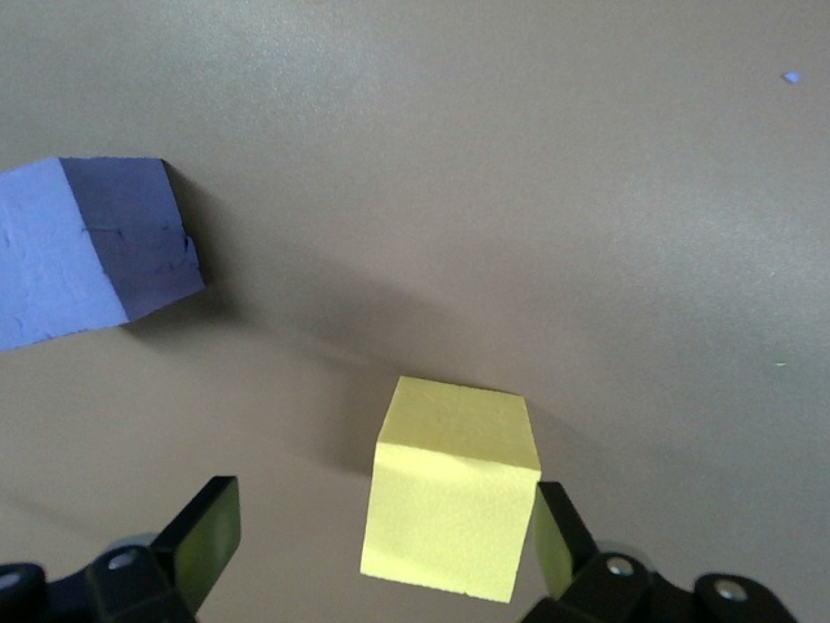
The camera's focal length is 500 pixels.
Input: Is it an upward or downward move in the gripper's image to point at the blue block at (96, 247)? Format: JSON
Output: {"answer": "up"}
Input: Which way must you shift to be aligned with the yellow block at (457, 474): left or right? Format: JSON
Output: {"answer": "right"}
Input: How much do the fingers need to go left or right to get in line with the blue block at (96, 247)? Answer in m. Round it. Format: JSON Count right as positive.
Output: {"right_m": -0.11}
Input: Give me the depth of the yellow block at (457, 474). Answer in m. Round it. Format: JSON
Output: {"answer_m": 0.18}
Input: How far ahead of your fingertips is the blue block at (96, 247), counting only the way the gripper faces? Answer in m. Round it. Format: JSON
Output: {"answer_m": 0.02}
